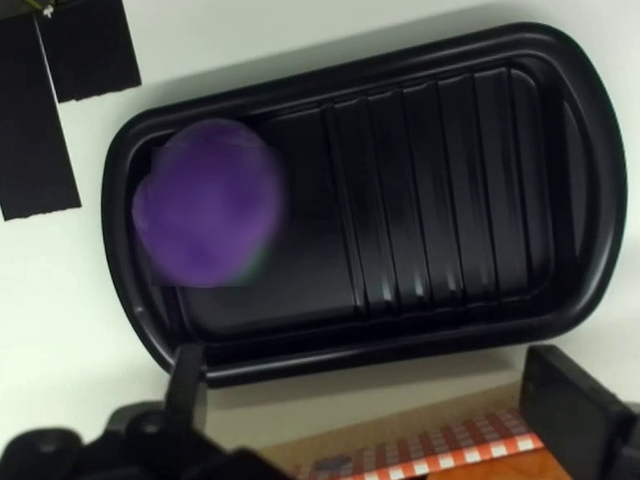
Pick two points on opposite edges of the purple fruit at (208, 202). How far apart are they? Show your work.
Real size ≈ 7.4 cm
Edges: (173, 136), (247, 273)
Apparent size = √((247 − 173)² + (273 − 136)²) = 156 px
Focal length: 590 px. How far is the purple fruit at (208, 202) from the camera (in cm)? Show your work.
Distance from the camera = focal length × real size / apparent size = 590 × 7.4 / 156 = 28.0 cm
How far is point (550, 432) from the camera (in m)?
0.143
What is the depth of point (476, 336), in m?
0.303
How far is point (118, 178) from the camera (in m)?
0.310
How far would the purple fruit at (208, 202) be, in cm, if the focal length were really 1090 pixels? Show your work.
Distance from the camera = focal length × real size / apparent size = 1090 × 7.4 / 156 = 51.7 cm
